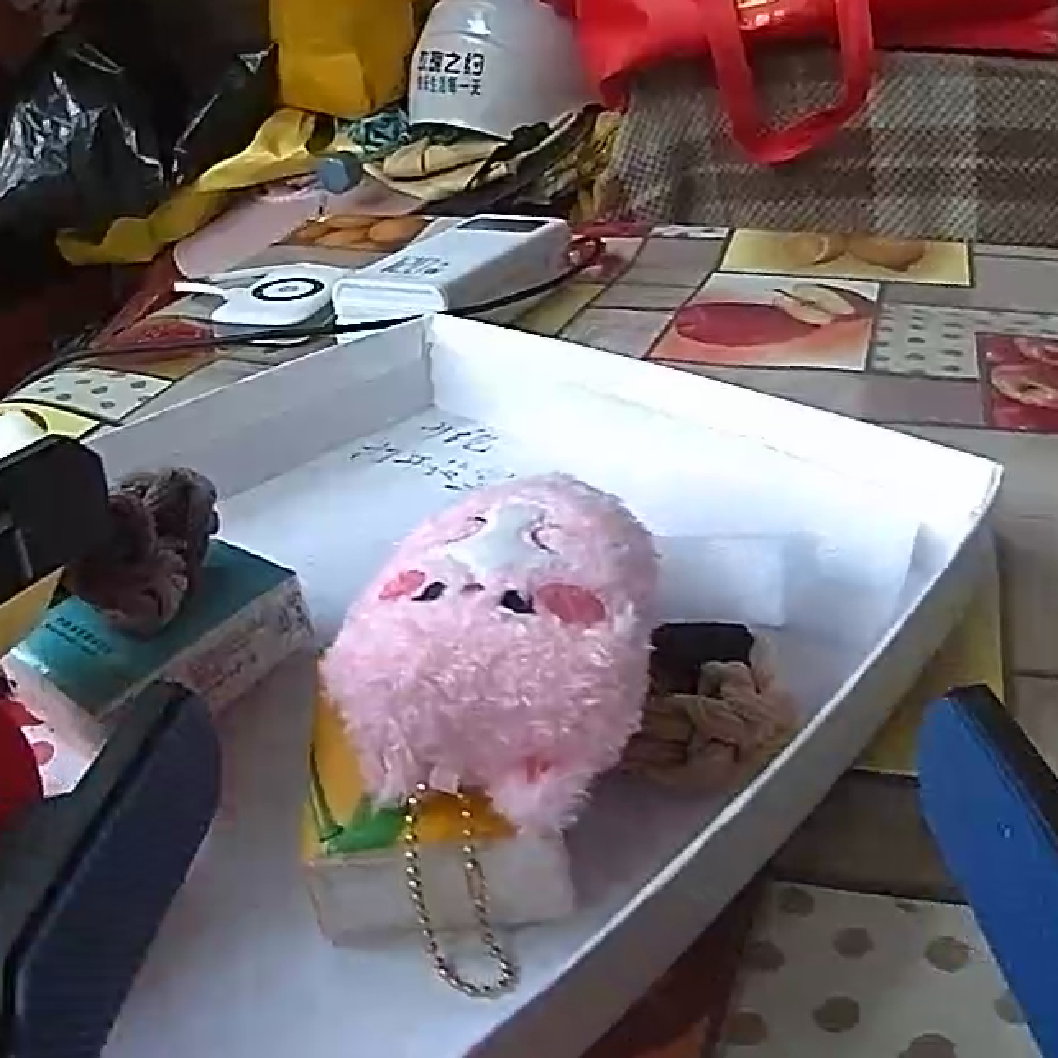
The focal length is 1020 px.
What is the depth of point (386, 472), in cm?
37.5
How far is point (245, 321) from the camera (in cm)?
51.8
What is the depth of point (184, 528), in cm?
24.6
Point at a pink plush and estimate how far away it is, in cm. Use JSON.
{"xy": [493, 659], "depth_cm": 16.9}
